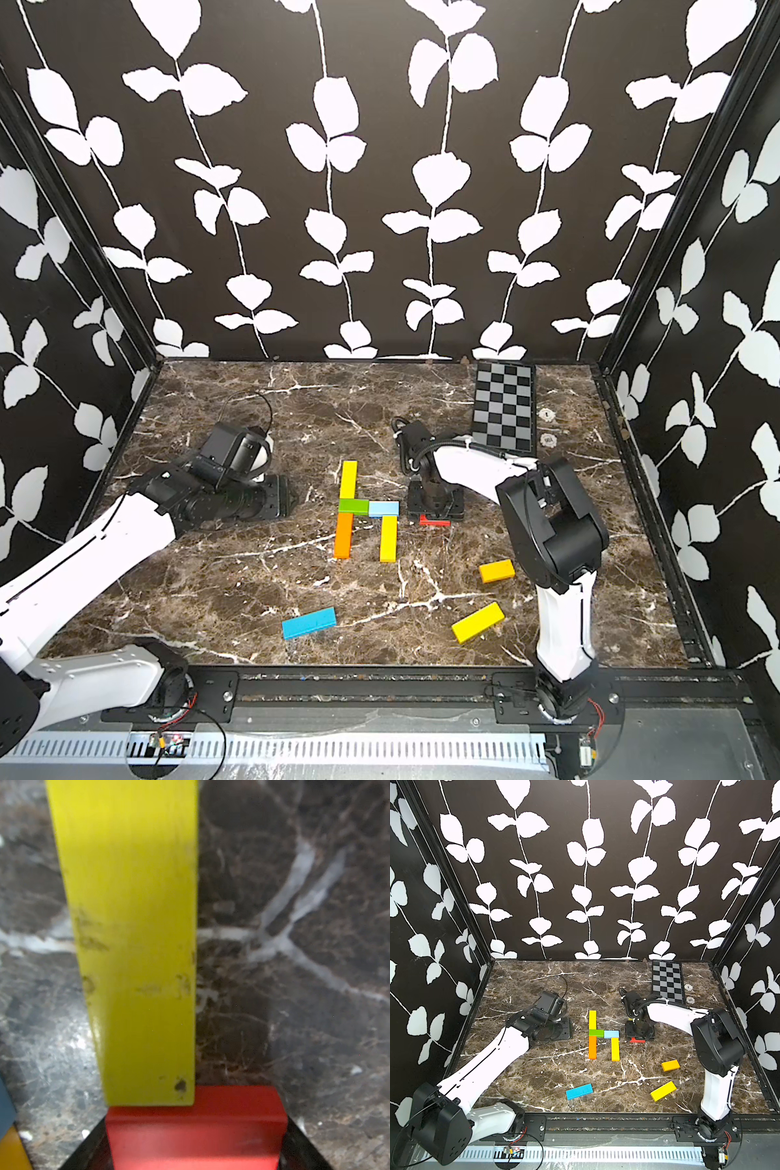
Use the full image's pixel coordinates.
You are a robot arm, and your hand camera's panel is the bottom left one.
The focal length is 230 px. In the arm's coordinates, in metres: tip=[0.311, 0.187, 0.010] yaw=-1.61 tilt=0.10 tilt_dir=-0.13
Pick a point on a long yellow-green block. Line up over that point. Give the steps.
Long yellow-green block: at (134, 939)
Spot straight below the gripper: (194, 1120)
Offset right in the image ≈ -0.015 m
Offset up in the image ≈ 0.071 m
Image right, in the arm's axes = (cos(yaw), sin(yaw)) = (cos(-1.61), sin(-1.61)) = (-0.039, -0.999)
Image up, in the arm's axes = (-sin(yaw), cos(yaw)) = (0.999, -0.039)
Move = offset right × image right + offset up × image up = -0.015 × (-0.039, -0.999) + 0.071 × (0.999, -0.039) = (0.072, 0.012) m
New position = tip + move = (0.311, 0.187) + (0.072, 0.012) = (0.383, 0.199) m
Length of the move = √(0.072² + 0.012²) = 0.073 m
Lined up already (within 0.02 m)? 0.073 ≥ 0.02, so no
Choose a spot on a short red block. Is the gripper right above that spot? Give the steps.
Short red block: at (195, 1135)
Spot straight below the gripper: (194, 1120)
Offset right in the image ≈ 0.001 m
Offset up in the image ≈ 0.011 m, ignoring height (the point only appears below the landing spot because of the viewpoint)
Image right, in the arm's axes = (cos(yaw), sin(yaw)) = (cos(-1.61), sin(-1.61)) = (-0.039, -0.999)
Image up, in the arm's axes = (-sin(yaw), cos(yaw)) = (0.999, -0.039)
Move = offset right × image right + offset up × image up = 0.001 × (-0.039, -0.999) + 0.011 × (0.999, -0.039) = (0.011, -0.001) m
New position = tip + move = (0.311, 0.187) + (0.011, -0.001) = (0.322, 0.186) m
Length of the move = √(0.011² + (-0.001)²) = 0.011 m
Lined up (within 0.02 m)? 0.011 < 0.02, so yes
